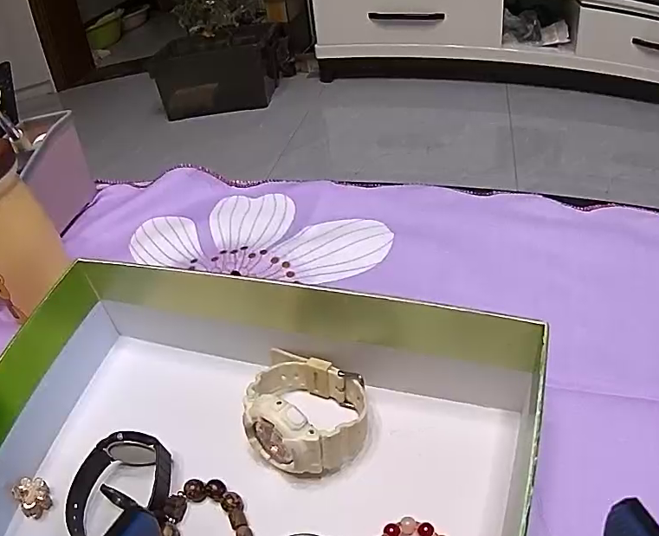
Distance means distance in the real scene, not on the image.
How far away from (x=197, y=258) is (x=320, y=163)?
101.7 centimetres

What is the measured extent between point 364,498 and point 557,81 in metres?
1.71

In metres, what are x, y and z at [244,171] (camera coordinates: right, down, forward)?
(-0.228, -0.261, 1.408)

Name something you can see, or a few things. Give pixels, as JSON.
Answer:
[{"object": "cream chunky wristwatch", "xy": [306, 419]}]

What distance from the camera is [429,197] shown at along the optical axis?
435mm

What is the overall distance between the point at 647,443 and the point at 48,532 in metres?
0.34

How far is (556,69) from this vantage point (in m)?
1.57

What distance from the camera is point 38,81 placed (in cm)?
234.1

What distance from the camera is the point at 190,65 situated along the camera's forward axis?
1643 mm

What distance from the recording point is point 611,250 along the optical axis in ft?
1.19

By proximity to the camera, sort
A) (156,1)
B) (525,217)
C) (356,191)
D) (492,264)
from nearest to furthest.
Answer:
1. (492,264)
2. (525,217)
3. (356,191)
4. (156,1)

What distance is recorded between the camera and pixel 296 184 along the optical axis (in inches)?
18.59

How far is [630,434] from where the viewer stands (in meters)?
0.25

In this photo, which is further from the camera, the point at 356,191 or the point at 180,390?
the point at 356,191

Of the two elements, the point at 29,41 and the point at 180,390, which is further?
the point at 29,41

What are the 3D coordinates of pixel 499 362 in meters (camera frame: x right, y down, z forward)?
(0.083, 0.045, 0.249)

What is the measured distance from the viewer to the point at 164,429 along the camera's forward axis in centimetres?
29.4

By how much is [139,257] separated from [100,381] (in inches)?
5.08
